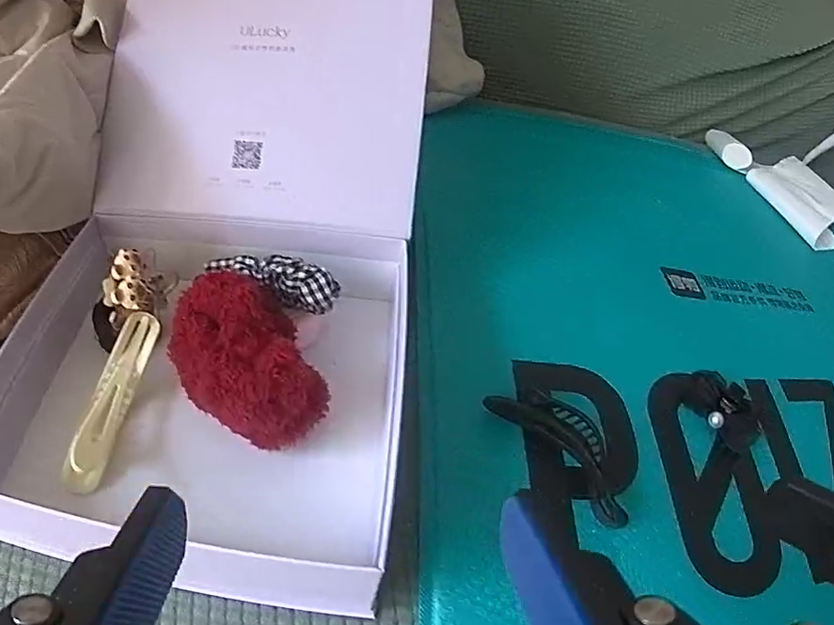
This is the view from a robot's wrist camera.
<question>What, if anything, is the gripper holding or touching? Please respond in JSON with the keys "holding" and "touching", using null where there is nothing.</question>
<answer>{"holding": null, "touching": null}</answer>
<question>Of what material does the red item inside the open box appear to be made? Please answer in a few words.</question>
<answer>Fluffy, plush fabric</answer>
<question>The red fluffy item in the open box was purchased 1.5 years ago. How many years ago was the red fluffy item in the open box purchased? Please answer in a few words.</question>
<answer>1.5 years ago</answer>
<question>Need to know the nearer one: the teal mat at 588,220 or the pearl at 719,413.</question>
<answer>The pearl</answer>
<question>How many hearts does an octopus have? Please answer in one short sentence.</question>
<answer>An octopus has three hearts.</answer>
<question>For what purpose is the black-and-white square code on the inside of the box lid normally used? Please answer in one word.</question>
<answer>Scanning</answer>
